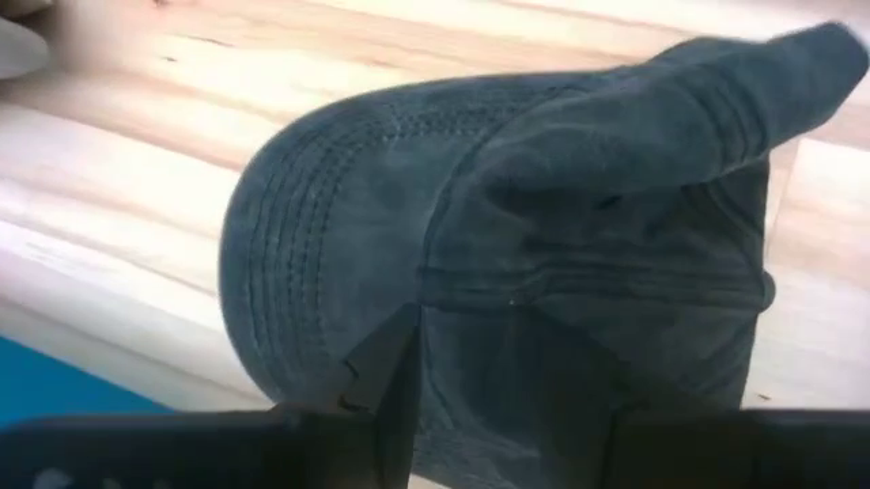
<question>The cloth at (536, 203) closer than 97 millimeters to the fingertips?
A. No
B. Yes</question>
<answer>B</answer>
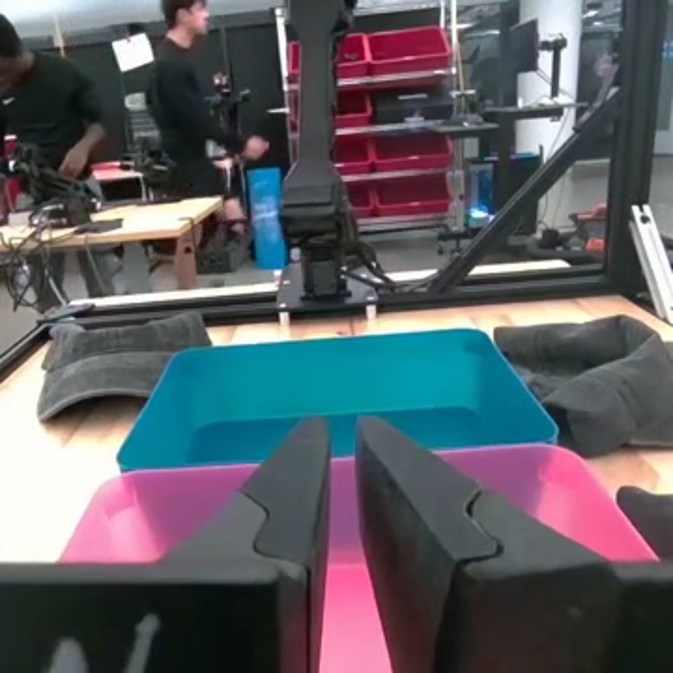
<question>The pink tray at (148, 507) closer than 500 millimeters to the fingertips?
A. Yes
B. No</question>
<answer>A</answer>
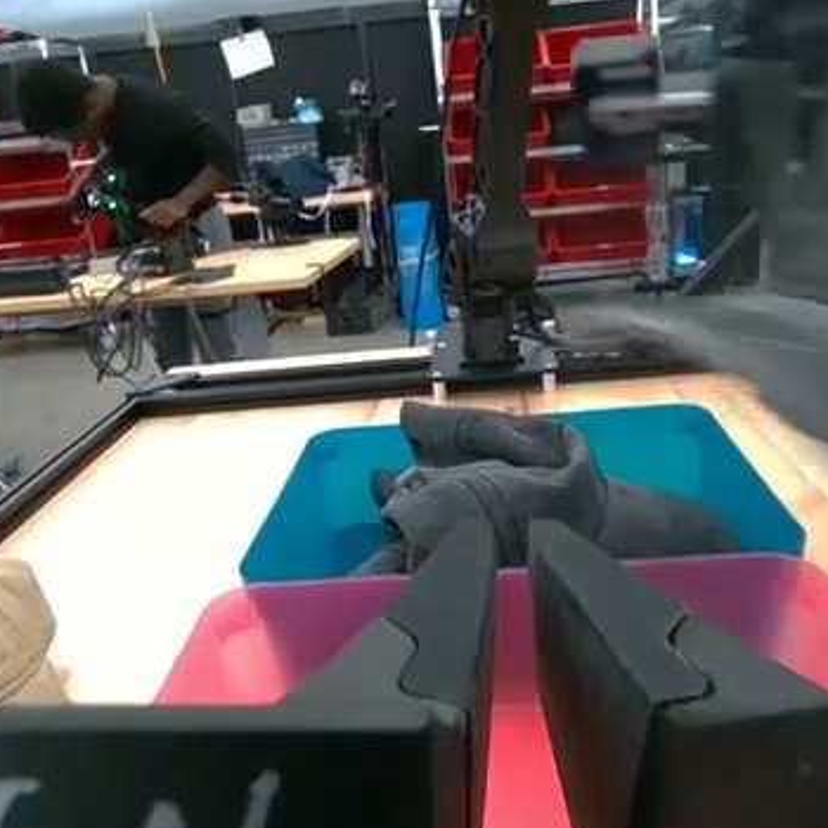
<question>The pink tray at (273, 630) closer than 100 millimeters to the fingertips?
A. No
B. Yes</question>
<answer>A</answer>
